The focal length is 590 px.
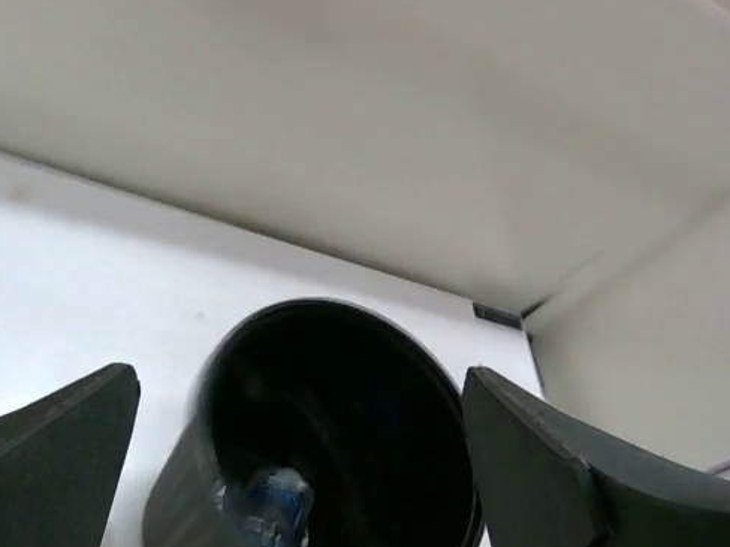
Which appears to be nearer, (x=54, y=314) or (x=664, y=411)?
(x=54, y=314)

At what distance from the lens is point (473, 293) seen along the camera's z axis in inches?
41.05

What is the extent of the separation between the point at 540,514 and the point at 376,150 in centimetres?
69.4

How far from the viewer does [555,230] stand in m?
0.92

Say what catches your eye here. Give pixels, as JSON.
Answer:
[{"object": "clear blue-labelled bottle", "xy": [274, 510]}]

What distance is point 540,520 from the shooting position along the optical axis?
0.318ft

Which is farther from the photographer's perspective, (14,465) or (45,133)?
(45,133)

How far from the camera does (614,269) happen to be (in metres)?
1.00

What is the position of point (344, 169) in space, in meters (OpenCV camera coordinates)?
(-0.028, -0.136, 0.785)

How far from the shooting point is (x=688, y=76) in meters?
0.71

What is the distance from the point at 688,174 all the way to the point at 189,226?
0.69 meters

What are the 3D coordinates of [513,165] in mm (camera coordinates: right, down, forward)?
(195, -142, 803)

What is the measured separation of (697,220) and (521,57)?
1.422ft

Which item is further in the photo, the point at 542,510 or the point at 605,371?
the point at 605,371

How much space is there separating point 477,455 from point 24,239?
2.191 ft

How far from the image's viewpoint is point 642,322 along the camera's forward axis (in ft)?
3.12

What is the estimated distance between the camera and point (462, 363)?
917mm

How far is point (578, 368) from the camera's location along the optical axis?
103.7cm
